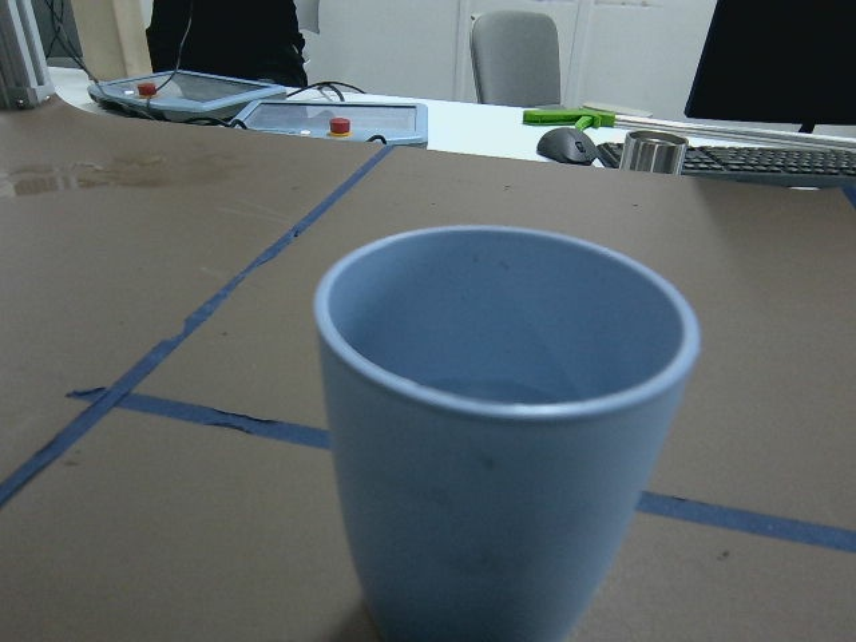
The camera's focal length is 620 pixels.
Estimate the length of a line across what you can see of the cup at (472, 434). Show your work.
Physical size ~ 7.3 cm
Opposite edges: (332, 434), (665, 434)
Size in pixels = 665 - 332 = 333 px
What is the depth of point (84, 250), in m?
0.381
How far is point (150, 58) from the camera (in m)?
1.409
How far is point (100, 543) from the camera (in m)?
0.198
